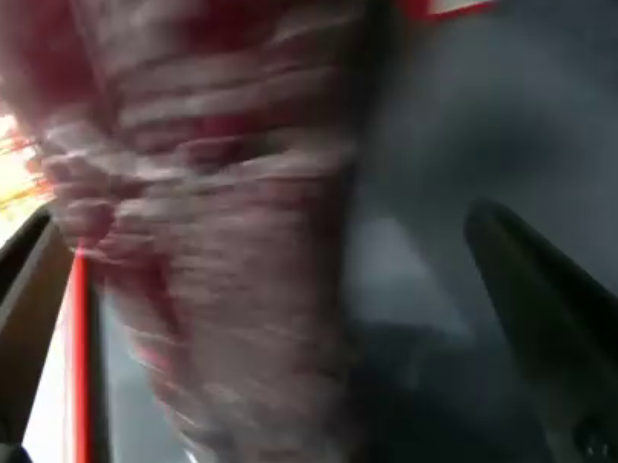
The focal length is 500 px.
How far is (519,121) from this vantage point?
0.313 metres

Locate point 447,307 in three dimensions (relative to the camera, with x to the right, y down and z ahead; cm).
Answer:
(5.8, 3.3, 22.5)

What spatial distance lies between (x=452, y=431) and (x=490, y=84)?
234mm

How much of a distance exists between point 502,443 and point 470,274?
0.074 meters

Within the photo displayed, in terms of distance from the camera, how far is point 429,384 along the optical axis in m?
0.203

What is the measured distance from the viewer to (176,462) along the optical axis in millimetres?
177

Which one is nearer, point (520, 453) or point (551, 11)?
point (520, 453)

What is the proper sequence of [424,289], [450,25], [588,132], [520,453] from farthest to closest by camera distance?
1. [450,25]
2. [588,132]
3. [424,289]
4. [520,453]

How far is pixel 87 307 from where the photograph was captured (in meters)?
0.219

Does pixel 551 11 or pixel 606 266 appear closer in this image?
pixel 606 266

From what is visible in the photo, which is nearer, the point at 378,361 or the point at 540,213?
the point at 378,361

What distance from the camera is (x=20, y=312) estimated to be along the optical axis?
0.269 feet

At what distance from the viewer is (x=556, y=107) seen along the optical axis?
32.2cm

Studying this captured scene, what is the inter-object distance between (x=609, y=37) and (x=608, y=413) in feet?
0.905

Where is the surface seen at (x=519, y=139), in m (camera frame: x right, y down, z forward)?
(0.117, -0.052, 0.302)

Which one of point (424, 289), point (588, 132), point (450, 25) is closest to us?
point (424, 289)

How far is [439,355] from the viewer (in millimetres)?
211

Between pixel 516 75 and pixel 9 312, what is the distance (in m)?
0.347

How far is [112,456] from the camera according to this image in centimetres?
17.8

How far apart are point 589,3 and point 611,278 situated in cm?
16.4

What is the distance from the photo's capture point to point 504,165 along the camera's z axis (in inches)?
11.27

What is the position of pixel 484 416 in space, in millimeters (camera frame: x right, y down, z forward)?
(63, 68, 195)

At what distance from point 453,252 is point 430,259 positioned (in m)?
0.012
